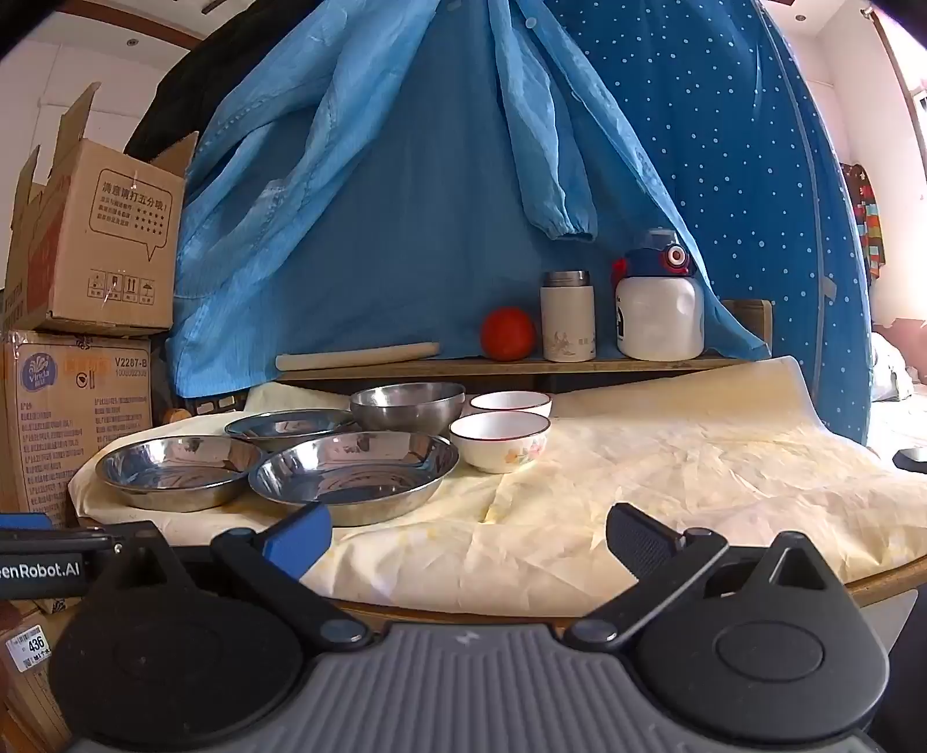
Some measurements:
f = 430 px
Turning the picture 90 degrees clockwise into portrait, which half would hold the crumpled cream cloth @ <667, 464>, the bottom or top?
Bottom.
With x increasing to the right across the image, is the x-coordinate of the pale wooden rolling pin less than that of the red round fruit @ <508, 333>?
Yes.
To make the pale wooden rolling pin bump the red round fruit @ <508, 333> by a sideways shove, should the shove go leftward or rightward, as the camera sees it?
Rightward.
